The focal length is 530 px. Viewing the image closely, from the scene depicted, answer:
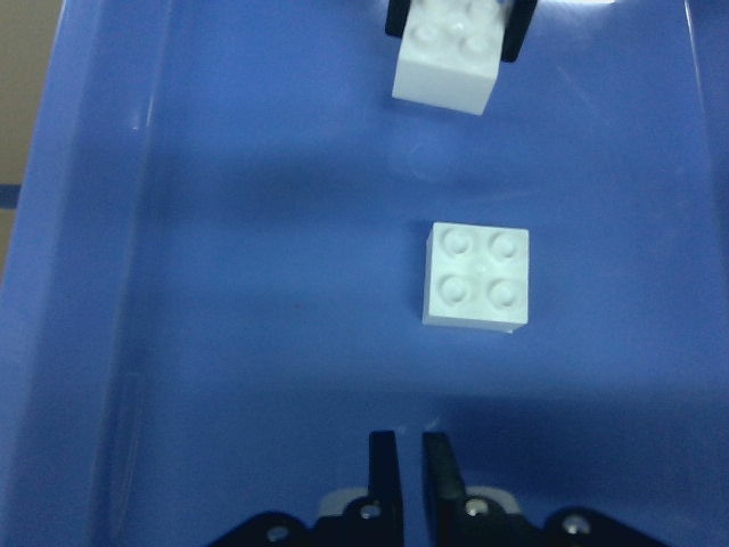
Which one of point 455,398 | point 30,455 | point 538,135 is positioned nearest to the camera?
point 30,455

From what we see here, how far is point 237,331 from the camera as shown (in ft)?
0.610

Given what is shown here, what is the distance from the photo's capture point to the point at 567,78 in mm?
213

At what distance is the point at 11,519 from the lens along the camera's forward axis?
0.476 feet

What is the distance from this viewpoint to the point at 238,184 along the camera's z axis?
20.0cm

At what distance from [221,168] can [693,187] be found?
0.180m

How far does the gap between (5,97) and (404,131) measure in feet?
0.525

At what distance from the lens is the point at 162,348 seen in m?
0.184

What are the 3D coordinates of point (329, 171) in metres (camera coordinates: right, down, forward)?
(-0.014, -0.040, 0.201)

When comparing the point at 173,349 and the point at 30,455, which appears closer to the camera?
the point at 30,455

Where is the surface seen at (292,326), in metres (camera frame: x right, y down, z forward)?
(-0.027, 0.018, 0.187)

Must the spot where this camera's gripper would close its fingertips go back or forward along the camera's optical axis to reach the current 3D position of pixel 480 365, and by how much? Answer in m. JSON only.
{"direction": "forward", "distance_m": 0.024}

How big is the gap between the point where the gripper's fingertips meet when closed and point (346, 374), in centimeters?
3.8

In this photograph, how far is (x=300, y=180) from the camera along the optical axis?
0.657ft

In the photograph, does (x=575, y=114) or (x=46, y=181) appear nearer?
(x=46, y=181)

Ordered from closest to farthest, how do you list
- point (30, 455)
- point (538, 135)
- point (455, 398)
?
1. point (30, 455)
2. point (455, 398)
3. point (538, 135)

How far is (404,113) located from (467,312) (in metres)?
0.087

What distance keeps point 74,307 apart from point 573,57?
208 millimetres

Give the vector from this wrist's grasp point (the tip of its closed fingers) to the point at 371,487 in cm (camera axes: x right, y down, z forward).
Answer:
(-1.1, -0.7, -3.3)

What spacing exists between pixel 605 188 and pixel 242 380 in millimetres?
152

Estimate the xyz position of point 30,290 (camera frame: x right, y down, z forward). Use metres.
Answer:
(-0.101, 0.004, 0.158)

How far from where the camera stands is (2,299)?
15.7cm

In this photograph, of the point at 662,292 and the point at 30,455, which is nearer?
the point at 30,455

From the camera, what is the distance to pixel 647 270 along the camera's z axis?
193mm

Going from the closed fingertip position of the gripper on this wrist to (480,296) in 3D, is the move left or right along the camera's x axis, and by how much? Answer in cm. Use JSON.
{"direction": "right", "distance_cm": 2.4}

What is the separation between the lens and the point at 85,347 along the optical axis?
0.563 ft

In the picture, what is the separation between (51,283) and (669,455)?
0.680 ft
